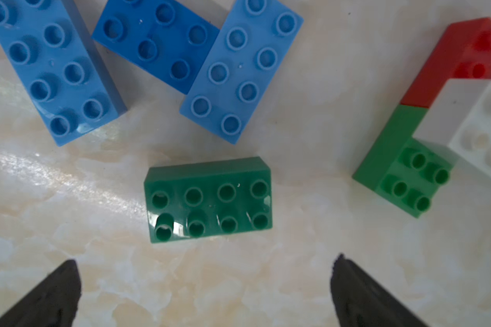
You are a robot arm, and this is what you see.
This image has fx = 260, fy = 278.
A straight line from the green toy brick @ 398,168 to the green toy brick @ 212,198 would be 10.1 centimeters long.
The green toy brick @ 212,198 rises 2.6 centimeters from the floor.
